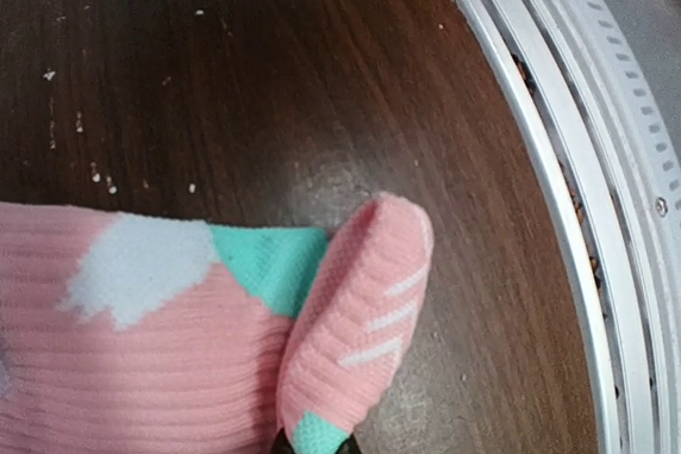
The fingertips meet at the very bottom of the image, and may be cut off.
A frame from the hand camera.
What's the straight-line gap from fingertip to the pinched pink sock at (x=102, y=350)? (Unit: millimeters)
Answer: 57 mm.
